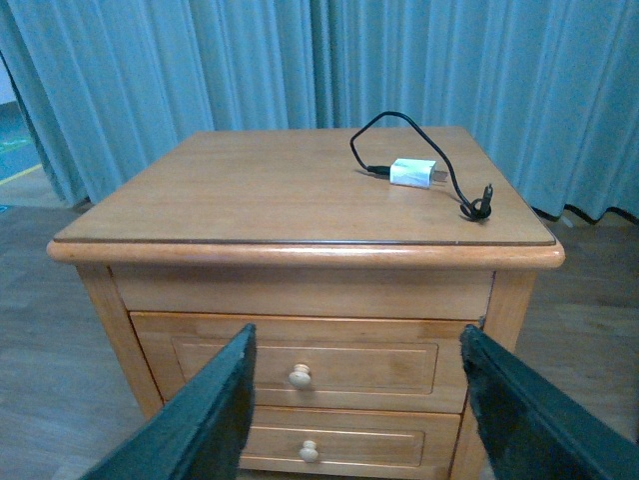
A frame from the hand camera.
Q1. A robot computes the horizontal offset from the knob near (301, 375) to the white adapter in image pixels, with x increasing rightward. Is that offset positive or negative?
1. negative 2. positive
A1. 2.

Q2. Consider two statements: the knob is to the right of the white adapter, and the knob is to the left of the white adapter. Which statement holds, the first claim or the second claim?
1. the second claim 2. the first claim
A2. 1.

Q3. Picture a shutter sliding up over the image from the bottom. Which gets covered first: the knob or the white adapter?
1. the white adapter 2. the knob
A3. 2.

